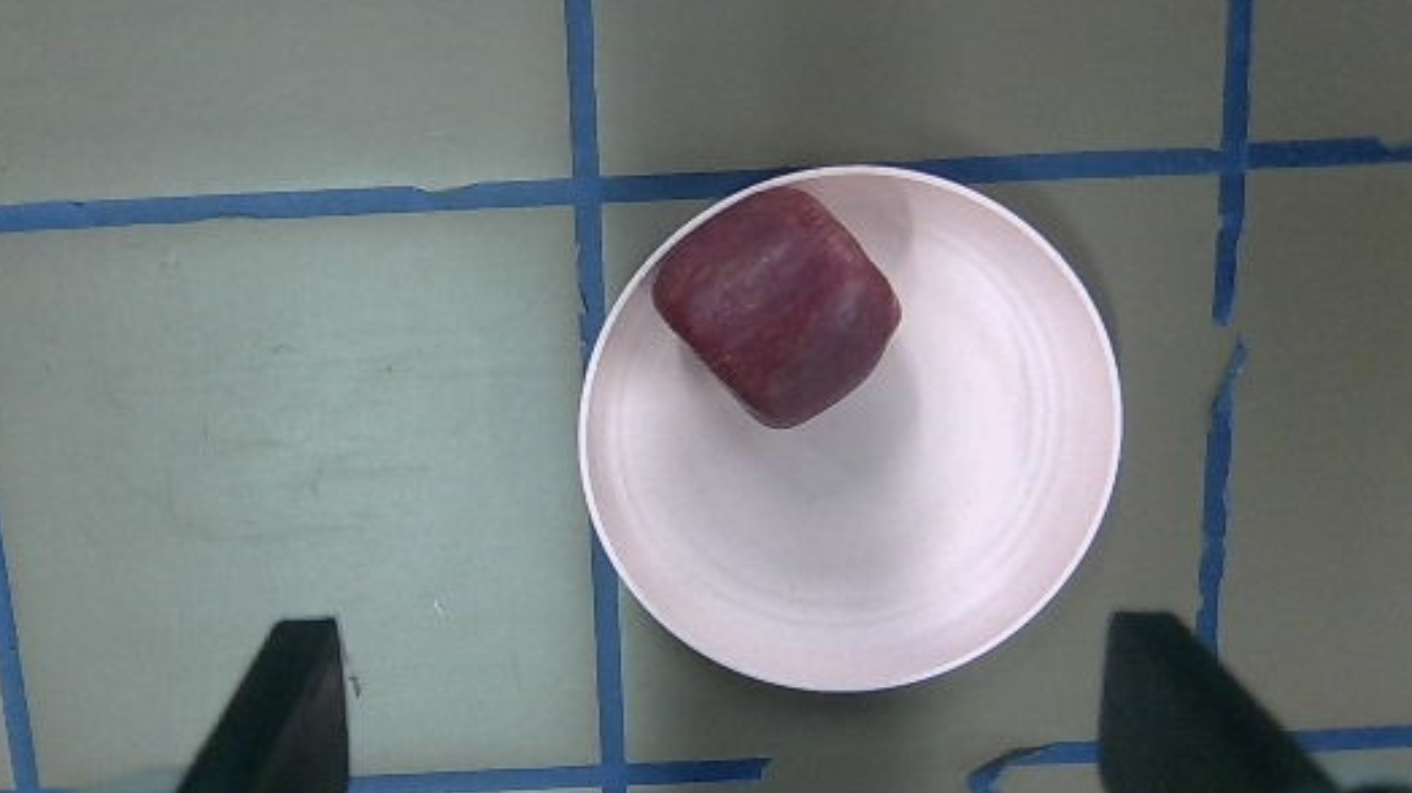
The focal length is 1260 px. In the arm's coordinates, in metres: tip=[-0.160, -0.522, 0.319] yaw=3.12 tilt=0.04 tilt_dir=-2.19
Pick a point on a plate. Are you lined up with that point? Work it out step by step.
Plate: at (873, 543)
Where the gripper would land: (663, 326)
Gap right in the picture ≈ 0.082 m
Gap up in the picture ≈ -0.095 m
Picture right, in the arm's axes = (cos(yaw), sin(yaw)) = (cos(3.12), sin(3.12)) = (-1.000, 0.022)
Picture up, in the arm's axes = (-sin(yaw), cos(yaw)) = (-0.022, -1.000)
Move = gap right · picture right + gap up · picture up = 0.082 · (-1.000, 0.022) + (-0.095) · (-0.022, -1.000) = (-0.080, 0.097) m
Goal = tip + move = (-0.160, -0.522) + (-0.080, 0.097) = (-0.240, -0.425) m
Length of the move = √((-0.080)² + 0.097²) = 0.126 m
Lined up (within 0.02 m)? 0.126 ≥ 0.02, so no
